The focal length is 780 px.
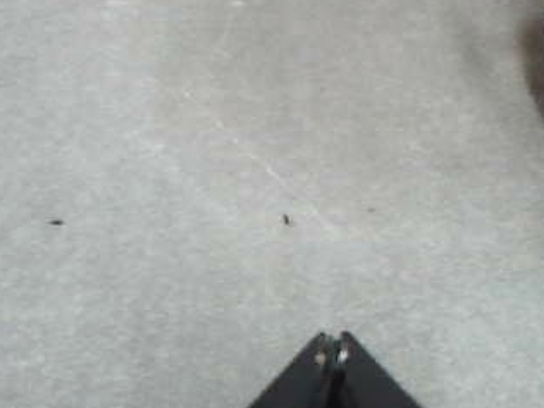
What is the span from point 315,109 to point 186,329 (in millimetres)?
108

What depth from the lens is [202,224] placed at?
0.251 m

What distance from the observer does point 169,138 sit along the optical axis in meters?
0.281

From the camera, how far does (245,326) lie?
222mm

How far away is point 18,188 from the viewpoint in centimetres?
26.4

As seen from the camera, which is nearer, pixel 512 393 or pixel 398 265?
pixel 512 393

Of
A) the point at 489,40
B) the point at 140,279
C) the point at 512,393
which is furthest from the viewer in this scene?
the point at 489,40

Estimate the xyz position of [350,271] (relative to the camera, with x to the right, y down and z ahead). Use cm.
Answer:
(2.4, 2.0, 23.6)

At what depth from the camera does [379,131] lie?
0.929 ft

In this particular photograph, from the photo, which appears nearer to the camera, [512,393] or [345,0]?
[512,393]

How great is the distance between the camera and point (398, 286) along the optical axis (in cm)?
23.1

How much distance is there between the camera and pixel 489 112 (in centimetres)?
29.1

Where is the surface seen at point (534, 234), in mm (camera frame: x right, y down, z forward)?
(84, 10, 245)

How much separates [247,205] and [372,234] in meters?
0.042

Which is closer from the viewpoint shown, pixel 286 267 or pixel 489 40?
pixel 286 267

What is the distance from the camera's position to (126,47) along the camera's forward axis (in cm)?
32.2

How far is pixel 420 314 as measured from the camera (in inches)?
8.82

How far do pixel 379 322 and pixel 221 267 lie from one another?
2.00 inches

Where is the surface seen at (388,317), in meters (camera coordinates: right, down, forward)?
(0.033, 0.033, 0.223)

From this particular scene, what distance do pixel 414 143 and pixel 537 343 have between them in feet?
0.297

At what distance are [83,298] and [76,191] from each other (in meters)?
0.045

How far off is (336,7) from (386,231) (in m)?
0.137

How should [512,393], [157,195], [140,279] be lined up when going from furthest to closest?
1. [157,195]
2. [140,279]
3. [512,393]
